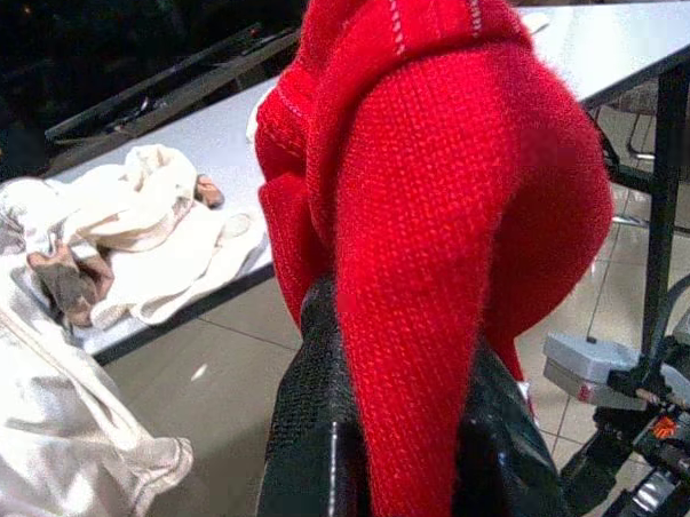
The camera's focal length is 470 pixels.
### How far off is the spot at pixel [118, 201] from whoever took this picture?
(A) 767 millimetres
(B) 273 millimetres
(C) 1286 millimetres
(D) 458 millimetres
(D)

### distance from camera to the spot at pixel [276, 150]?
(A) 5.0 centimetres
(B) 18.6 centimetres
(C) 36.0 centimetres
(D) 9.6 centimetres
(D)

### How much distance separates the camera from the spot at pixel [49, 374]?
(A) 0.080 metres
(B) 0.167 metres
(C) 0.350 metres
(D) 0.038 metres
(C)

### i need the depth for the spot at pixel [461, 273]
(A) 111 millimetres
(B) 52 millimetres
(B)

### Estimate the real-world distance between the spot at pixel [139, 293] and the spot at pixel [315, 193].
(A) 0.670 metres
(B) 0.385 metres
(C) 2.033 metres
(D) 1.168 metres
(B)

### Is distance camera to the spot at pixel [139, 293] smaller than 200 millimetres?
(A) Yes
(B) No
(B)

